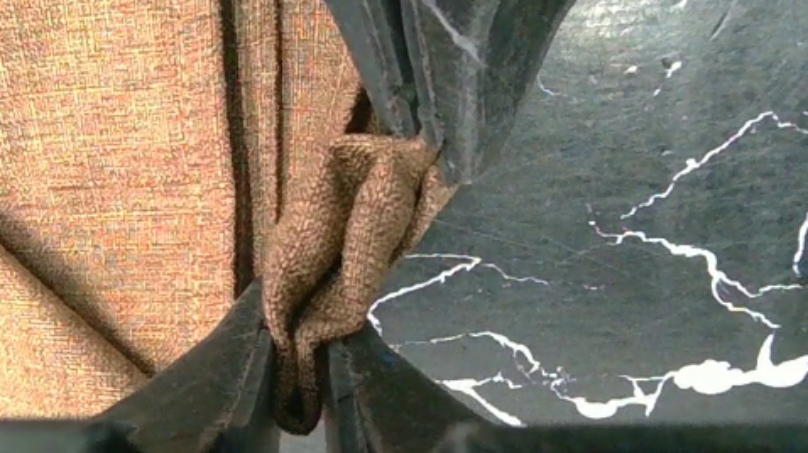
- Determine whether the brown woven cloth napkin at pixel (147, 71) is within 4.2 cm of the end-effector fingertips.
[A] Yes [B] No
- B
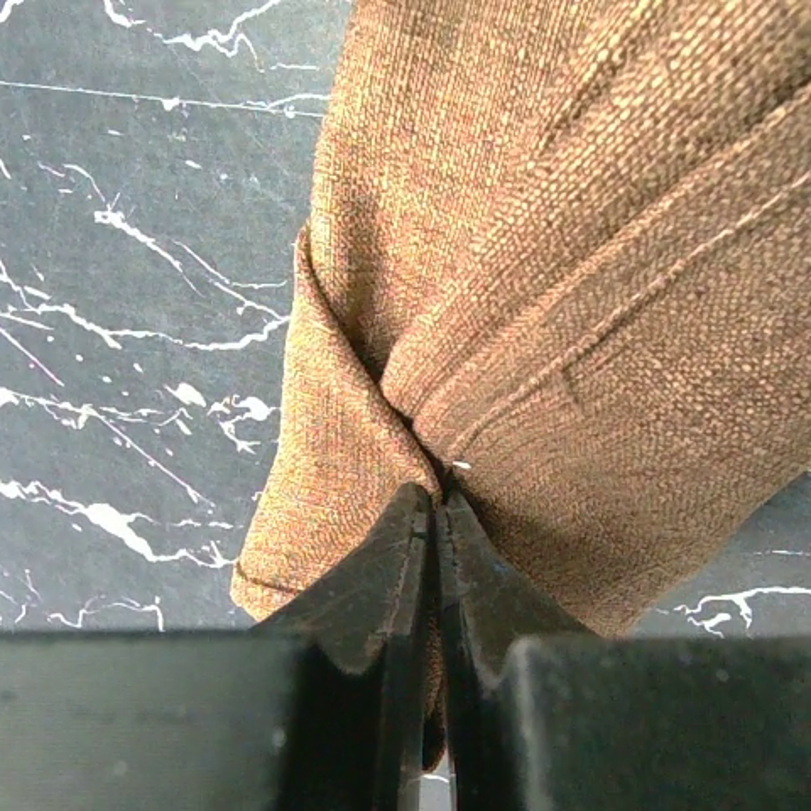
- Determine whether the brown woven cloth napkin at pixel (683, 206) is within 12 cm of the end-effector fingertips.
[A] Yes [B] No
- A
